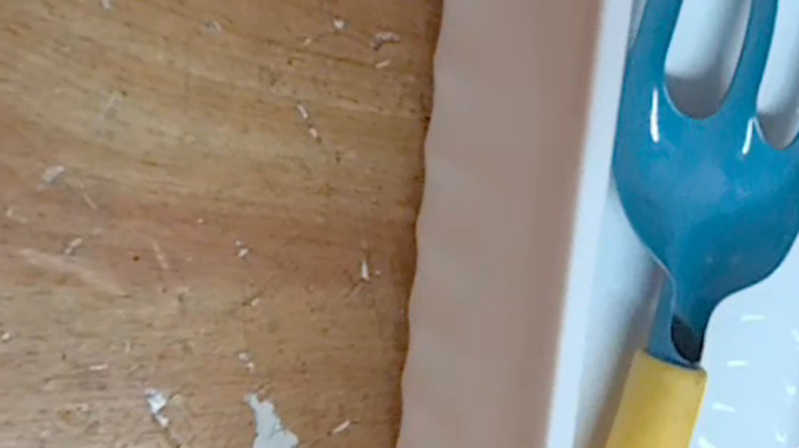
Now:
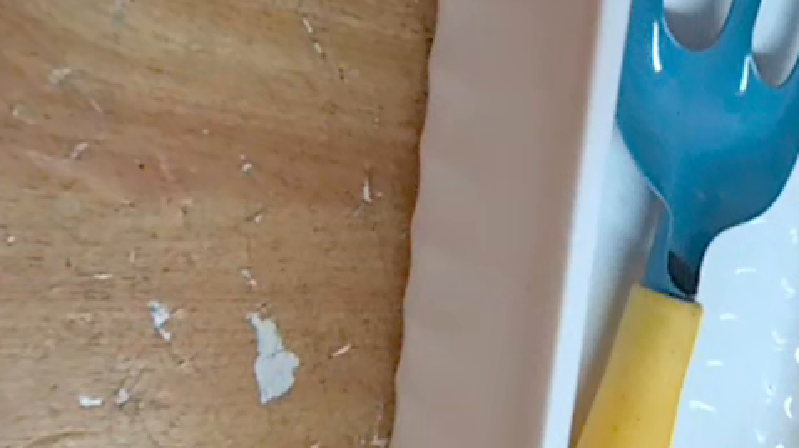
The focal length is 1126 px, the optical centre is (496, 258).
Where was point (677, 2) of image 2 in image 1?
[679, 68]
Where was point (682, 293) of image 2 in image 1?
[686, 360]
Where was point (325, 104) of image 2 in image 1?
[321, 187]
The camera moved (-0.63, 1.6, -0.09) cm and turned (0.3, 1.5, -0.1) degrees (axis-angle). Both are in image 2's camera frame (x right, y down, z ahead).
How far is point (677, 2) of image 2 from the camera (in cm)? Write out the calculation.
In image 1: (679, 68)
Lens distortion: small, but non-square pixels can throw off triangulation
Estimated depth ≈ 25.9 cm
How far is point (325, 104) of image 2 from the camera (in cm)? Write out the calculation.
In image 1: (321, 187)
Lens distortion: small, but non-square pixels can throw off triangulation
Estimated depth ≈ 21.6 cm
